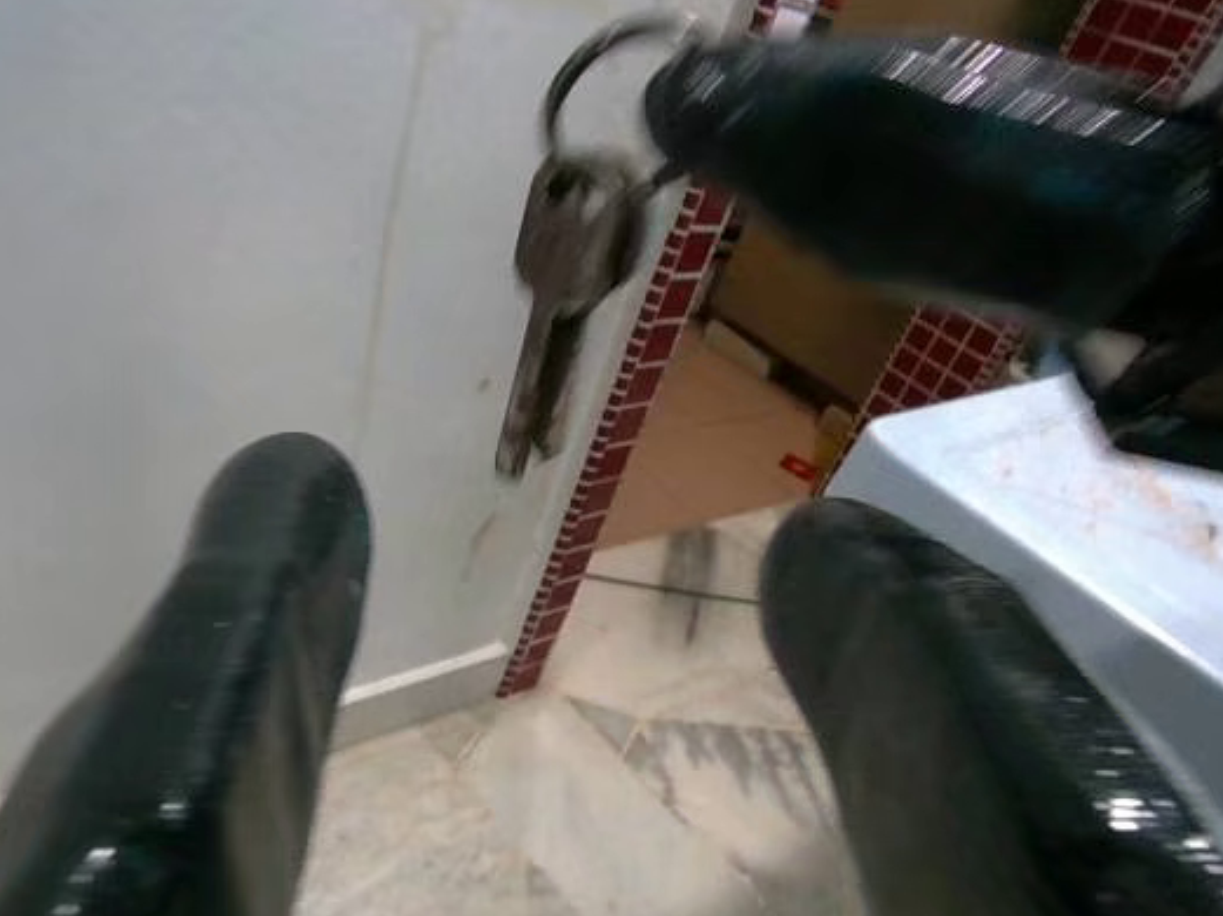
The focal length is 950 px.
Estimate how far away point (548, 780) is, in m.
1.10
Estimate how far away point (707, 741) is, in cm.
122.7
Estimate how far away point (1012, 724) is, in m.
0.07
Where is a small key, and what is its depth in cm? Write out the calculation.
Location: (580, 221)
Opposite edges: (536, 448), (595, 153)
Apparent span = √((595 - 536)² + (448 - 153)²) = 301 px
Actual span ≈ 4.5 cm
Depth = focal length × actual span / apparent span = 950 × 4.5 / 301 = 14.2 cm
